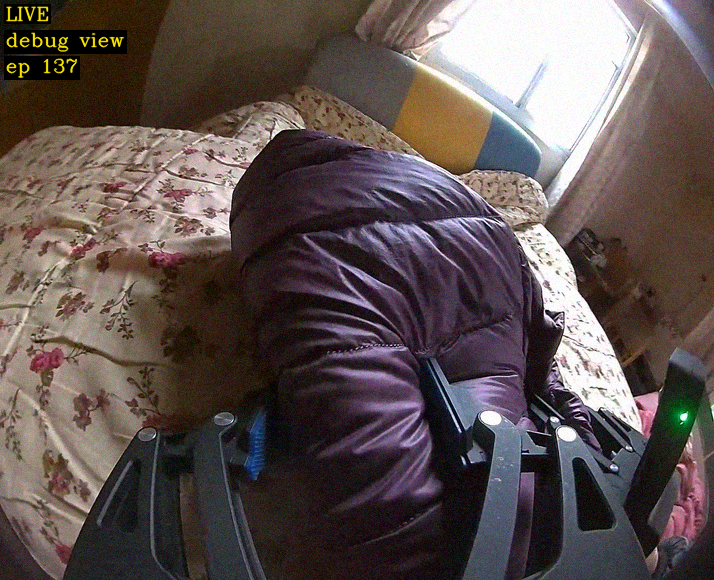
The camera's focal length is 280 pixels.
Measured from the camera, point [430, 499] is 6.6 cm away.
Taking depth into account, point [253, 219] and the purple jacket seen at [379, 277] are 6.7 cm apart.
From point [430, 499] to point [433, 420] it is 3.0 cm.
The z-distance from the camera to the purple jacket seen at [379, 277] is 10.6 cm.
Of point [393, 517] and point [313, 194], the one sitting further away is point [313, 194].
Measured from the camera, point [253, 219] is 12.2 cm away.
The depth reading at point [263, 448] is 7.6 cm.
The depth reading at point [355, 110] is 76.0 cm.
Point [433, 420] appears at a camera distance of 8.9 cm.
